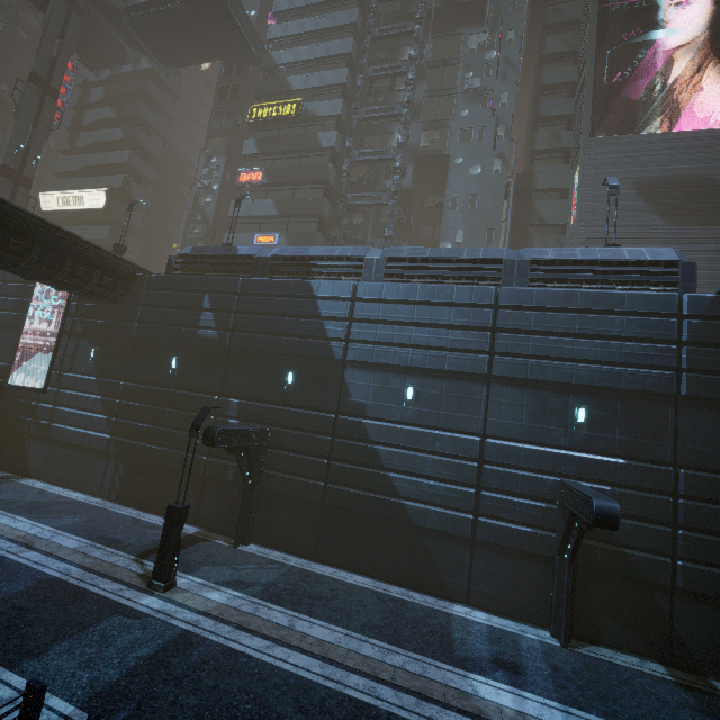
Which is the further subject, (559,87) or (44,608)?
(559,87)

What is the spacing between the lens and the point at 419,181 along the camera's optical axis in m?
33.7

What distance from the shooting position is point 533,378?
13.4m

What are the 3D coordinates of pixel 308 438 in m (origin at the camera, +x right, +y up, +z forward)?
(-2.20, -3.35, 15.44)

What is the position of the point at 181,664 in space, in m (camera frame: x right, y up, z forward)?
(-4.07, -6.94, 8.21)

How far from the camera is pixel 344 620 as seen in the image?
10.9 meters

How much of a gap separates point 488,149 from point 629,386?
24.2 metres

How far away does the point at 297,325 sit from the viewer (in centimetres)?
1656

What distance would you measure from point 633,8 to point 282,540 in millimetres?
66141

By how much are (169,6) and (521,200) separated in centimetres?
3521

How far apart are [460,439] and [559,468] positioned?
3438mm

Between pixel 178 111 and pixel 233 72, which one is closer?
pixel 233 72

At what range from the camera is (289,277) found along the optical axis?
17.7 metres

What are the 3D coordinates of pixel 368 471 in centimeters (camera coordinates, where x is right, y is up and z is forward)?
(34, -450, 1447)

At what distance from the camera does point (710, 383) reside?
11836 millimetres

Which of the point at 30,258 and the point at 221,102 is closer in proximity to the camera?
the point at 30,258

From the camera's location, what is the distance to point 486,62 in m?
30.3

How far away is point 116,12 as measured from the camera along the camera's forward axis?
3362 cm

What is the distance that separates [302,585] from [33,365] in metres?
20.9

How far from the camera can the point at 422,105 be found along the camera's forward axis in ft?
102

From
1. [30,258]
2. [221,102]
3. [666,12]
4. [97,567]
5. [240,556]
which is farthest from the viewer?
[666,12]

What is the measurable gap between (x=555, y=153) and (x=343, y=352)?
27.0 meters

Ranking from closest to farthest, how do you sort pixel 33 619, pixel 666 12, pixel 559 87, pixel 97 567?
pixel 33 619 → pixel 97 567 → pixel 559 87 → pixel 666 12
